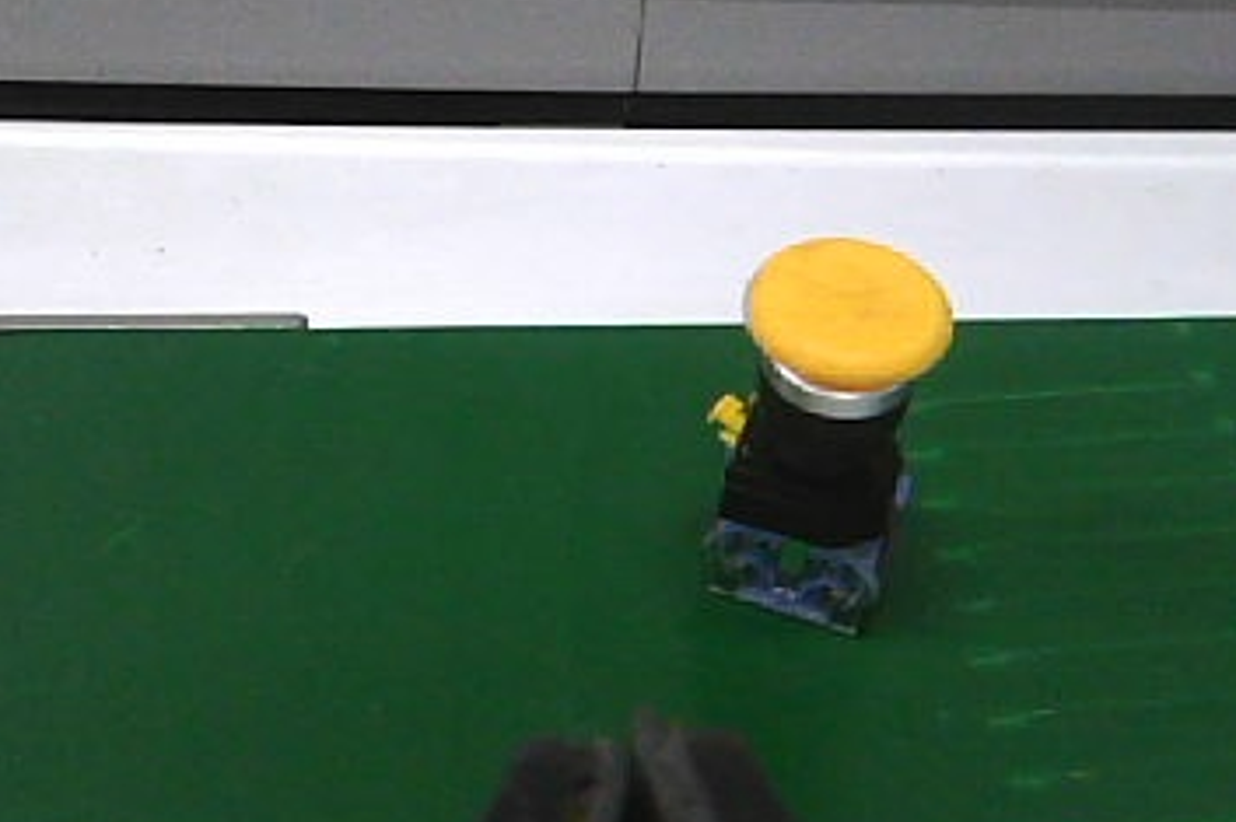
Q: The yellow button narrower than 2 centimeters? Return a boolean.
A: false
Q: Tell me: right or left, which way does the yellow button have to move to be centred across the width of the photo?
A: left
